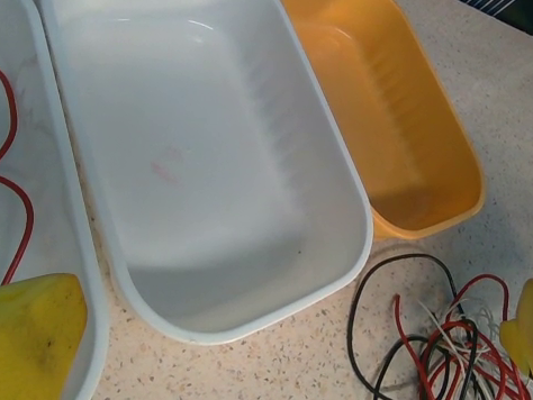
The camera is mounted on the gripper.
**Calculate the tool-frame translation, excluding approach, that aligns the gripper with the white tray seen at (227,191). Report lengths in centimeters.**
left by 5.1, down by 10.1

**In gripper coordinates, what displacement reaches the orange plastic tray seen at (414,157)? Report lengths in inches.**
right by 4.4, down by 5.5, forward by 12.4

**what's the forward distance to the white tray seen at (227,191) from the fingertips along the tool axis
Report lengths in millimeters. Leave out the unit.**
193

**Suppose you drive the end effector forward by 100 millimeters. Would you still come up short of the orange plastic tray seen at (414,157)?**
Yes.

